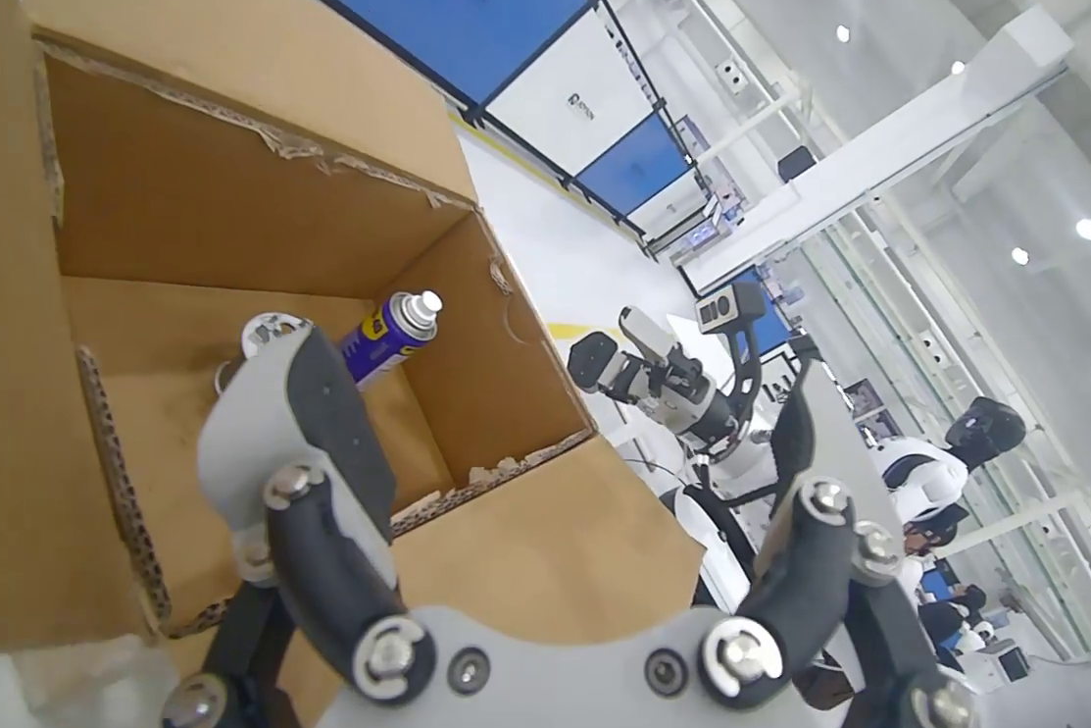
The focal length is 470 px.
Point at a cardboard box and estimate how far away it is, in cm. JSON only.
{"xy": [227, 156], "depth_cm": 25.8}
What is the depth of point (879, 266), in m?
6.16
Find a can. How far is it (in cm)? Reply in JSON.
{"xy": [402, 325], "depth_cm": 34.7}
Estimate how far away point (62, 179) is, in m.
0.22
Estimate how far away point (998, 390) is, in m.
5.37
